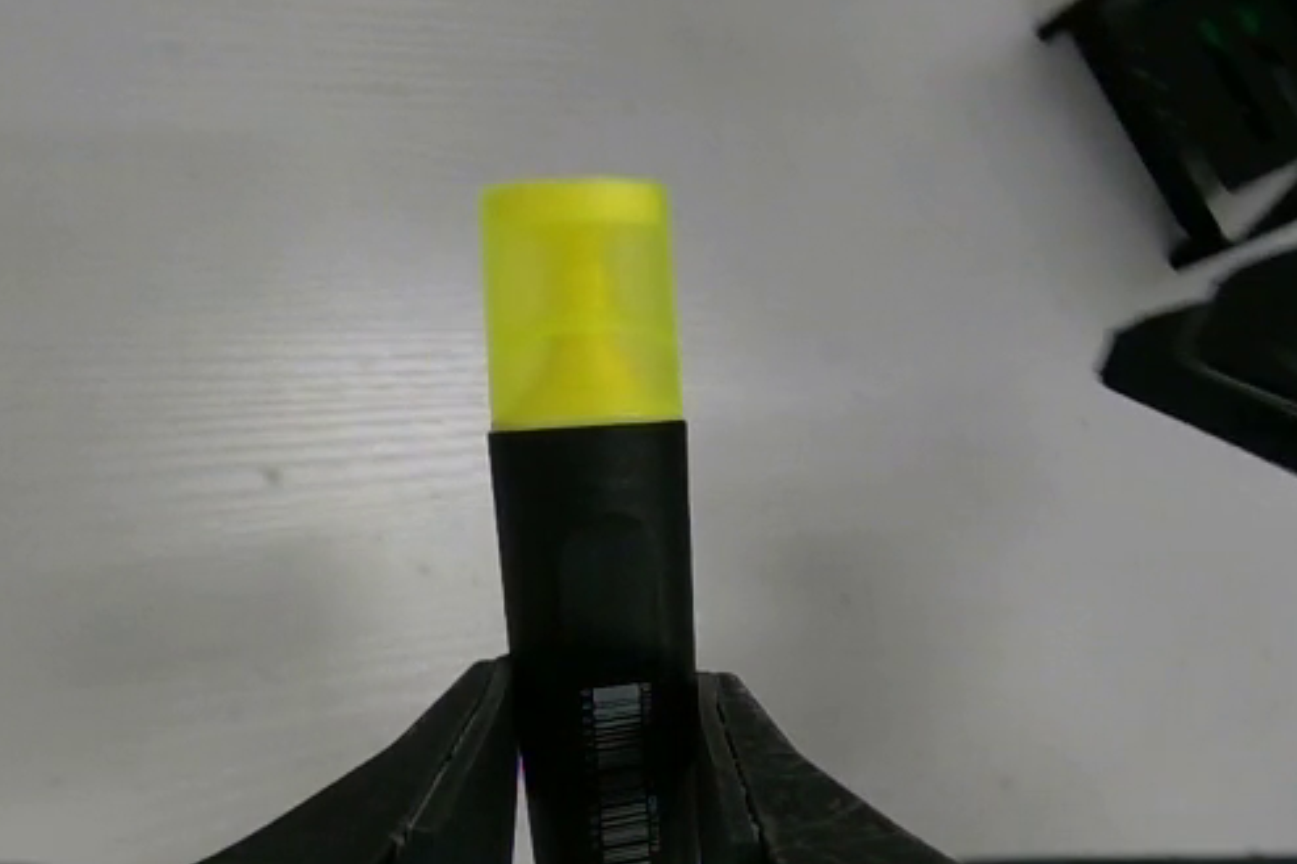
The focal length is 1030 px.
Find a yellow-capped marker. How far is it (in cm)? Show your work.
Position in the image: (584, 353)
Opposite edges: (572, 182), (587, 423)
Size in the image = √((587 − 572)² + (423 − 182)²) = 241 px
True size ≈ 3.0 cm
Depth = focal length × true size / size in the image = 1030 × 3.0 / 241 = 12.8 cm
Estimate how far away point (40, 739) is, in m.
0.209
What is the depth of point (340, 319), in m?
0.246
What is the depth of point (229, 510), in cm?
23.0
